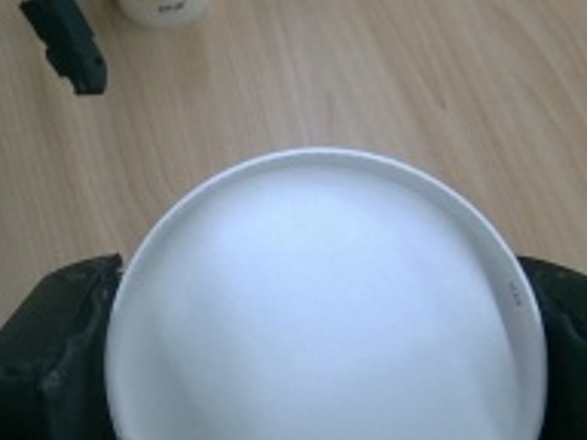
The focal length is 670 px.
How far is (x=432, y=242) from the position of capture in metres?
0.086

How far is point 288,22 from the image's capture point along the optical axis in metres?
0.387

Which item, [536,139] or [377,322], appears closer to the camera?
[377,322]

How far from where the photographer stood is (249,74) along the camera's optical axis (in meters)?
0.372

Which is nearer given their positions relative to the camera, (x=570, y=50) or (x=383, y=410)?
(x=383, y=410)

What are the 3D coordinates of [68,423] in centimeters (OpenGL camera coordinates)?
(-2.5, -2.2, -7.0)

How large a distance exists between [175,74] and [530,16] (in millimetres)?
206

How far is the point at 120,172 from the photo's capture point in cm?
34.5

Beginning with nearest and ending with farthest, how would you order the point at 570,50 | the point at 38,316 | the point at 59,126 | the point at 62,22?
the point at 38,316 → the point at 62,22 → the point at 59,126 → the point at 570,50

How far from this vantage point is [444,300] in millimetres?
84

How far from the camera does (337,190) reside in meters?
0.086

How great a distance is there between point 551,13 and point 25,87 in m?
0.301

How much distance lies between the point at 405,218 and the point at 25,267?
279 millimetres

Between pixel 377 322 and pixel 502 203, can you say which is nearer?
pixel 377 322

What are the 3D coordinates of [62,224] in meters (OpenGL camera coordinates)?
(-0.117, -0.002, -0.331)

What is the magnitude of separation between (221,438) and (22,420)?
0.025m

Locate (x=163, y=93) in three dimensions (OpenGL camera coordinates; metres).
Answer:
(-0.071, 0.069, -0.364)

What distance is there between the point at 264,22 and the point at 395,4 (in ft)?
0.253

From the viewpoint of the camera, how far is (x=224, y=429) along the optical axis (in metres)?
0.080

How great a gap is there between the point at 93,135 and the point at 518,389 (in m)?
0.308

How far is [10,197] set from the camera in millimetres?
335

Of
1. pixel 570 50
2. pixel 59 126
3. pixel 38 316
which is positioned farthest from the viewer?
pixel 570 50

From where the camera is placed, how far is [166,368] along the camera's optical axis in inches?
3.20
